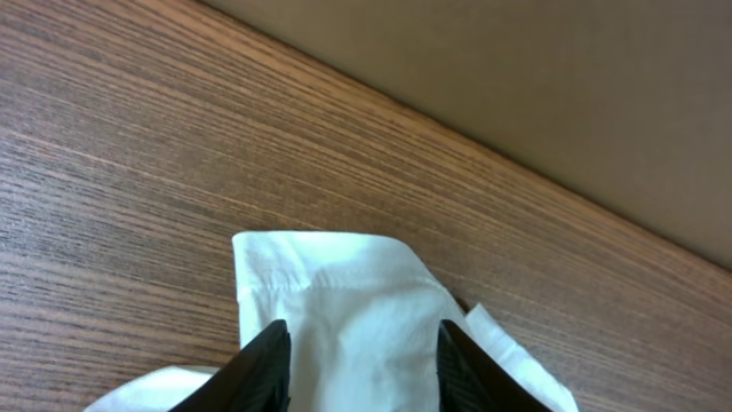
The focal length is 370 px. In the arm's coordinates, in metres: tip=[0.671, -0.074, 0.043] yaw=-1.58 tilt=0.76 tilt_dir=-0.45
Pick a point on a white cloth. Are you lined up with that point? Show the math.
White cloth: at (347, 284)
Going straight down, the gripper lands at: (319, 323)
Gap right in the image ~ 0.011 m
Gap up in the image ~ 0.013 m
Image right, in the arm's axes = (cos(yaw), sin(yaw)) = (cos(-1.58), sin(-1.58)) = (-0.009, -1.000)
Image up, in the arm's axes = (-sin(yaw), cos(yaw)) = (1.000, -0.009)
Move = gap right * image right + gap up * image up = 0.011 * (-0.009, -1.000) + 0.013 * (1.000, -0.009) = (0.013, -0.011) m
New position = tip + move = (0.671, -0.074) + (0.013, -0.011) = (0.684, -0.085) m
Length of the move = sqrt(0.013**2 + (-0.011)**2) = 0.017 m
Lined up (within 0.02 m)? 0.017 < 0.02, so yes
